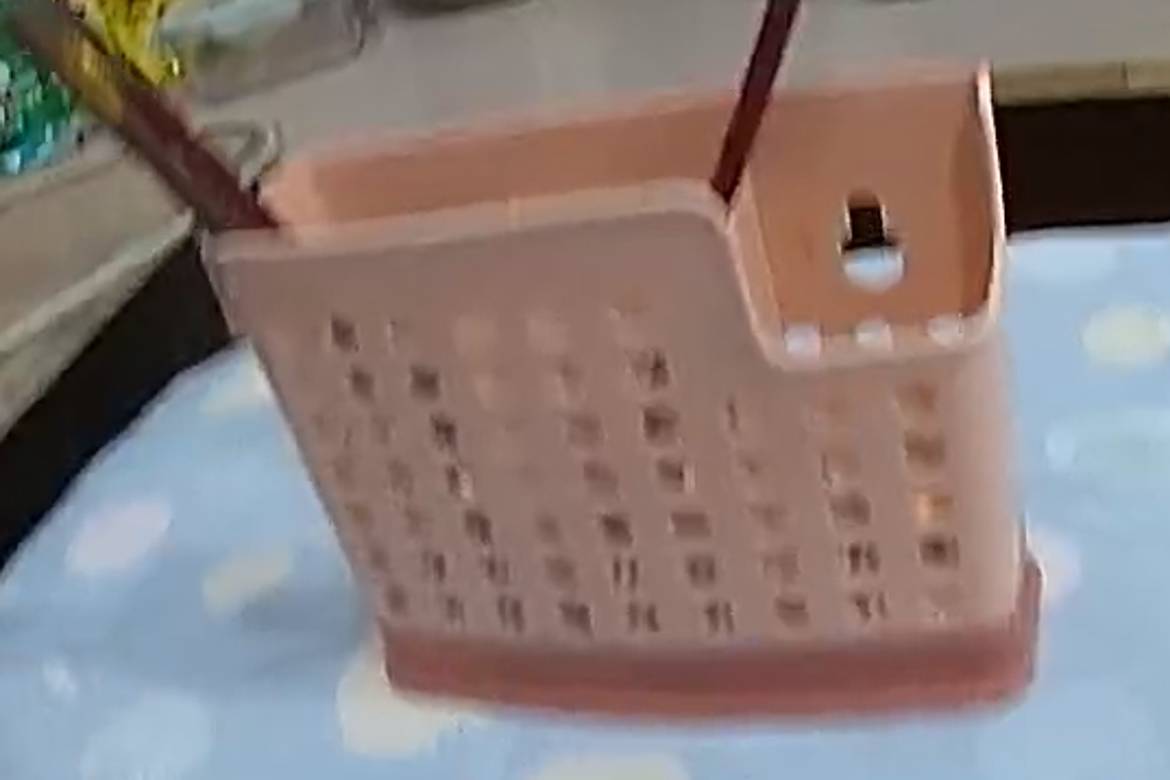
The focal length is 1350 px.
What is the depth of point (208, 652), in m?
0.427
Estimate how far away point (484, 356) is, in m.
0.300
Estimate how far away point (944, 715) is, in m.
0.331
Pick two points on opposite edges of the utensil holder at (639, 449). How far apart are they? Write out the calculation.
True span ≈ 15.6 cm
Opposite edges: (594, 109), (651, 714)
Apparent span = sqrt((651 - 594)^2 + (714 - 109)^2) = 608 px
